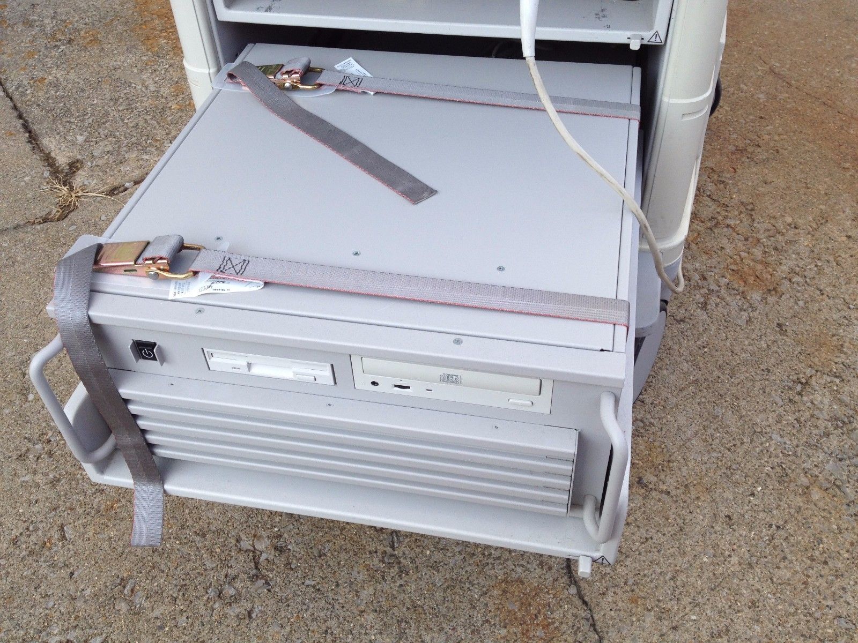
Question: At what distance from the camera does the white tubular handle at (616,473) appear?
Answer: 91.0 cm.

Question: Along the viewing direction, how far away is the dry grass tuft at (68,199)?
Answer: 172.5 cm.

Question: From the camera, how far is the metal side vent panel at (365,449)?
Answer: 99.8 cm.

Question: Estimate the true distance between the dry grass tuft at (68,199) and the white tubular handle at (616,473).
Answer: 109.2 cm.

